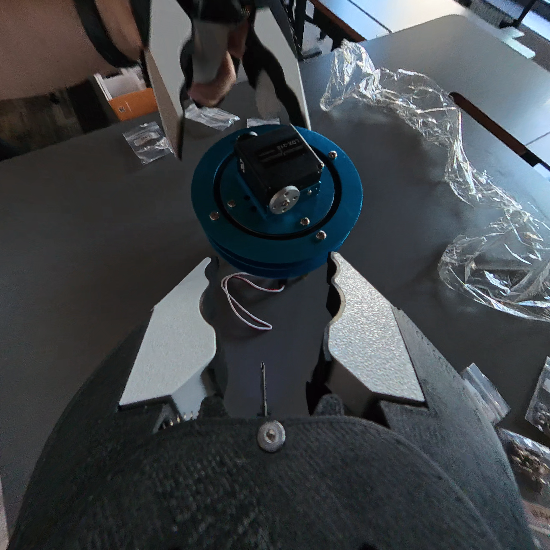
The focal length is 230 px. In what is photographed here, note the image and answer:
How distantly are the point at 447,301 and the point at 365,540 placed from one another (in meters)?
0.23

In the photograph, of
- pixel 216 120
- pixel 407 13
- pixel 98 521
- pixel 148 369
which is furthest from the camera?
pixel 407 13

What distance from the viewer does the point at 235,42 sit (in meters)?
0.20

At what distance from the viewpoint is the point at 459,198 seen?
25.7cm

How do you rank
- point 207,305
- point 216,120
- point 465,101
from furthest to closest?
1. point 465,101
2. point 216,120
3. point 207,305

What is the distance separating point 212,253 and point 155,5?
0.565ft

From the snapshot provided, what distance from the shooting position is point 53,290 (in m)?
0.21

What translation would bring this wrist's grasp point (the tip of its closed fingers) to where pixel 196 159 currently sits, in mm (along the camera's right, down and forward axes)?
(-89, -120, 113)

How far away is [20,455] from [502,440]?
0.35 m

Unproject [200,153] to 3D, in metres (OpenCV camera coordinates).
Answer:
(-0.088, -0.142, 0.270)

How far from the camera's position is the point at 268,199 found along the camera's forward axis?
0.13 metres

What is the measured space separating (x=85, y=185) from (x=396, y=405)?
330mm

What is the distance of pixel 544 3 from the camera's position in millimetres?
2023

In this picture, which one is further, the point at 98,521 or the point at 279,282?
the point at 279,282

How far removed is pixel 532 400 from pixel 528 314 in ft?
0.24

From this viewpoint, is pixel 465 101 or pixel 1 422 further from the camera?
pixel 465 101

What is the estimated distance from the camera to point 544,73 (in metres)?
0.34

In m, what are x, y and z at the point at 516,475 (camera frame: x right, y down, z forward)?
(0.173, 0.144, 0.165)

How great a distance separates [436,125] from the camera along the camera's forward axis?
283mm

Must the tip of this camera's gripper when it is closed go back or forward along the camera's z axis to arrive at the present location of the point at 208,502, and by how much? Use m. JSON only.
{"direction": "back", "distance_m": 0.112}

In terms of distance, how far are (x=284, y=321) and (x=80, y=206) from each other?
0.792 feet

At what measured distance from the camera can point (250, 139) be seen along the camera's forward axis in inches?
5.41

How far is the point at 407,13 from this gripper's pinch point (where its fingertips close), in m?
2.07

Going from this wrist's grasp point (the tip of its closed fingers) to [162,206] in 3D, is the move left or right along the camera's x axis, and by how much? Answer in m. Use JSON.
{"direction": "left", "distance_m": 0.117}

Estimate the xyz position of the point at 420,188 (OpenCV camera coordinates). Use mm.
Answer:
(164, -98, 261)

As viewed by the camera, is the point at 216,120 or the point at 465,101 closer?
the point at 216,120

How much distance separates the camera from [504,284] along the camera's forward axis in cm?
22.0
